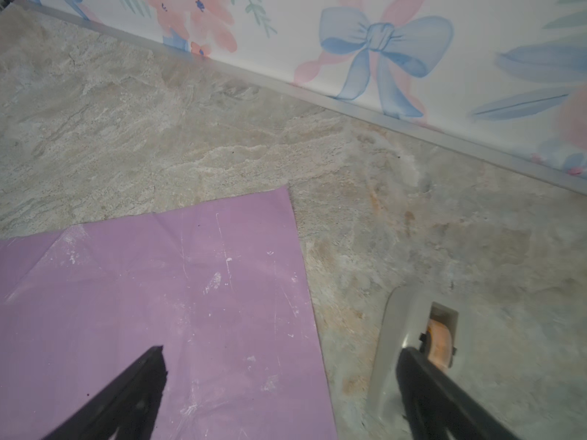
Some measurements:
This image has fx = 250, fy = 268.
The distance of the surface at 422,336 from the surface at 1,102 is about 61.9 cm.
The distance of the surface at 295,298 from the surface at 36,219 is about 33.2 cm.
The distance of the surface at 83,383 from the surface at 515,131 is about 55.9 cm.
The depth of the surface at 1,102 is 34.9 cm.
Looking through the camera, the surface at 295,298 is about 26.8 cm away.
Of the pair the surface at 36,219 and the surface at 83,383, the one farther out is the surface at 36,219.
Seen from the camera, the surface at 515,131 lies at a depth of 32.3 cm.
Seen from the camera, the surface at 422,336 lies at a depth of 21.4 cm.
